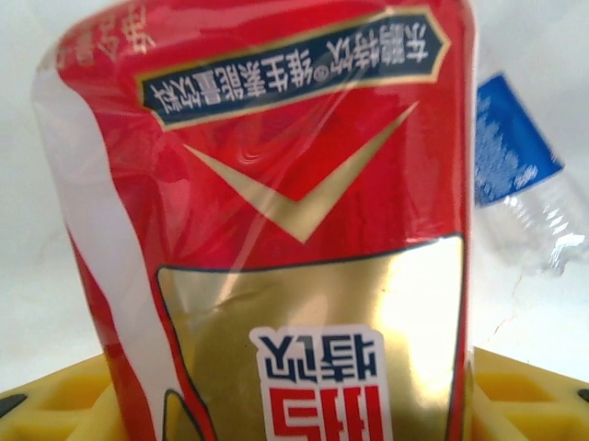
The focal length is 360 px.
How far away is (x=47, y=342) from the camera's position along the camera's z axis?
0.695 feet

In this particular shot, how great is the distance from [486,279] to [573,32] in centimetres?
27.8

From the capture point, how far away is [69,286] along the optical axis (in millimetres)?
221

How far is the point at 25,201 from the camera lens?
226 millimetres

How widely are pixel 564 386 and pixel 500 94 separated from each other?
22.7 cm

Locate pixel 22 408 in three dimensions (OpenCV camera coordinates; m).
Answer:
(-0.045, 0.031, 0.060)

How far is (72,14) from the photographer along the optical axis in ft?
0.854

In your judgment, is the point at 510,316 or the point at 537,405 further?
the point at 510,316

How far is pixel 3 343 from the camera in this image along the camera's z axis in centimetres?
20.7

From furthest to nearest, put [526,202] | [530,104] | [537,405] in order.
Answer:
1. [530,104]
2. [526,202]
3. [537,405]

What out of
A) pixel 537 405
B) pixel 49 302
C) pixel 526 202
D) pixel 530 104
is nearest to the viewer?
pixel 537 405

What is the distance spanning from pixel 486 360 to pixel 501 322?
23.2 centimetres

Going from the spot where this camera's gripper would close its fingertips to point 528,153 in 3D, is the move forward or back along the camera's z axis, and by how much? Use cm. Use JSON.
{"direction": "forward", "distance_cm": 14.1}

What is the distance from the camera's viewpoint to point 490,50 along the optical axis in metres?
0.331

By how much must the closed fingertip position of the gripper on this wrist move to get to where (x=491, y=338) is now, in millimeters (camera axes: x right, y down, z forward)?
(145, 54, 173)

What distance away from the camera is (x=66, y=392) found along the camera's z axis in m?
0.067

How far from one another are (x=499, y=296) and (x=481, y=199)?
0.076 metres

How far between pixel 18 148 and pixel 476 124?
30.6 cm

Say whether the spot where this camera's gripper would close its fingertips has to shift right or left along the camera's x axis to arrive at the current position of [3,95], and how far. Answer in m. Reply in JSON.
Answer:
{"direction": "left", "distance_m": 0.196}

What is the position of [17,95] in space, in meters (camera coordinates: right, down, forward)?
(-0.186, -0.084, 0.240)

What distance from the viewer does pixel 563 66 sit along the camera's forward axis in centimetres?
34.4

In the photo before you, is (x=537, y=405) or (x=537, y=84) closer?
(x=537, y=405)

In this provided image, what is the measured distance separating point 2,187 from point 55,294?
7.7cm

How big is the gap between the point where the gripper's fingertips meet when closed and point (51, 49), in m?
0.281

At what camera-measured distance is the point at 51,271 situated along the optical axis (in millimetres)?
221

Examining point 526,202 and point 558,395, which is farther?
point 526,202

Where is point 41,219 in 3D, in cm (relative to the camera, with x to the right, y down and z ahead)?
(-16.0, -0.1, 22.6)
